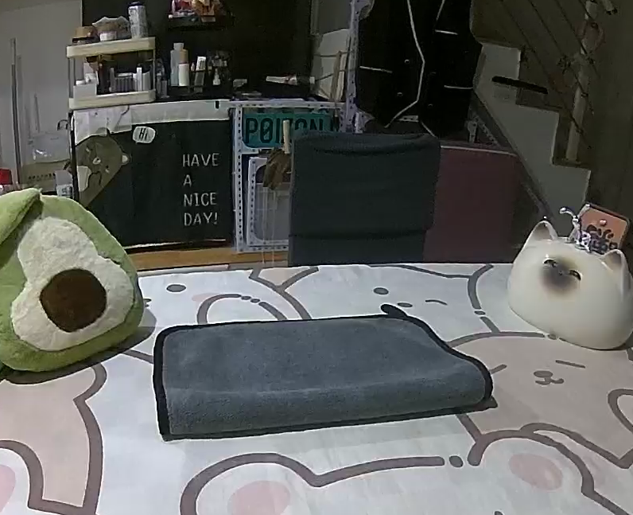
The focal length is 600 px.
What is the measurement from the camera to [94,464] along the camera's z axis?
16.80 inches

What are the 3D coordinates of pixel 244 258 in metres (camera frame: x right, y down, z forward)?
(-0.285, 0.000, 2.380)

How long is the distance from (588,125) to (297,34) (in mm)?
1379

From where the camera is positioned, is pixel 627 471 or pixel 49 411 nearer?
pixel 627 471

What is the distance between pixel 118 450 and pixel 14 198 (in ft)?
0.926

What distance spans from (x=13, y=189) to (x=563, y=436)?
2.253 metres

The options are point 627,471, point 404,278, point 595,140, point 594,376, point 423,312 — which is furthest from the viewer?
point 595,140

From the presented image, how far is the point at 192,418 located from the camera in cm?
45.8

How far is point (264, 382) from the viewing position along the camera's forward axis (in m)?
0.530

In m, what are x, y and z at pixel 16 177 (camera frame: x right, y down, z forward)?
(-1.283, -0.421, 2.363)

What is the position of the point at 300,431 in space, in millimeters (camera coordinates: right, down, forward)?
(-13, 145, 484)

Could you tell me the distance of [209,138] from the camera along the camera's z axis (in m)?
2.264

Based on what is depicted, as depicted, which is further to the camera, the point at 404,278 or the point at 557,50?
the point at 557,50

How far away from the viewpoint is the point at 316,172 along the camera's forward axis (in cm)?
142.1

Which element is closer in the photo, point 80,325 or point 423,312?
point 80,325

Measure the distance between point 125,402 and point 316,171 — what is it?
98.3 cm

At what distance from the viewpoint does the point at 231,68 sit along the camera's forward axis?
7.824ft

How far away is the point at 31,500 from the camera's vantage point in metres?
0.382

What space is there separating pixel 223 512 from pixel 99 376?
9.14 inches

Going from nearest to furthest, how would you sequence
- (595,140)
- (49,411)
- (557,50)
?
1. (49,411)
2. (557,50)
3. (595,140)

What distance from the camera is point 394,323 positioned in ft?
2.188

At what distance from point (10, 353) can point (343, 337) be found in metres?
0.342

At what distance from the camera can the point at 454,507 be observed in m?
0.404
